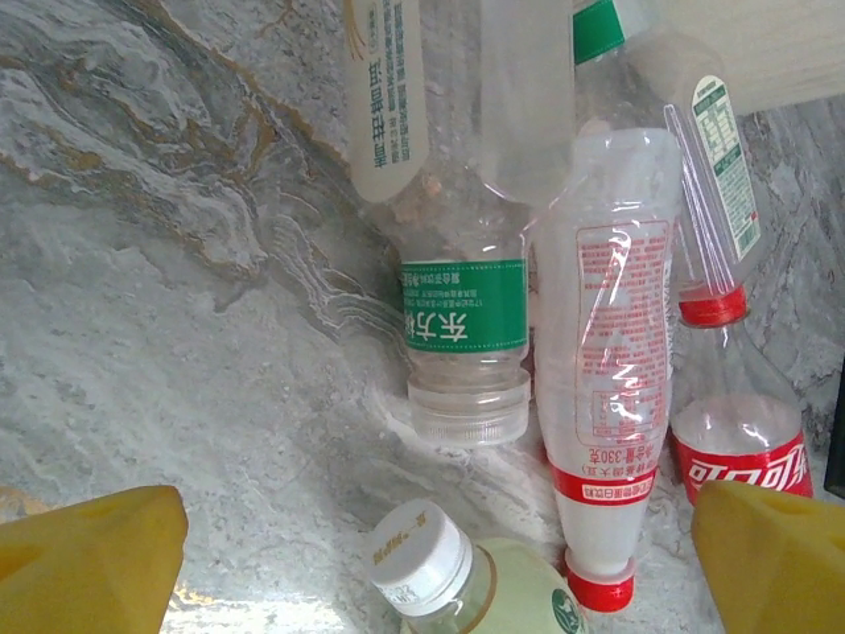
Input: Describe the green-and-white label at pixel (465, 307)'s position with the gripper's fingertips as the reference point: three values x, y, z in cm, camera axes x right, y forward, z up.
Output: (0.9, 6.1, 3.8)
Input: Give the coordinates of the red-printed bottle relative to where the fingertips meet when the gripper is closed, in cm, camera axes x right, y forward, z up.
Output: (16.0, 17.9, -1.0)
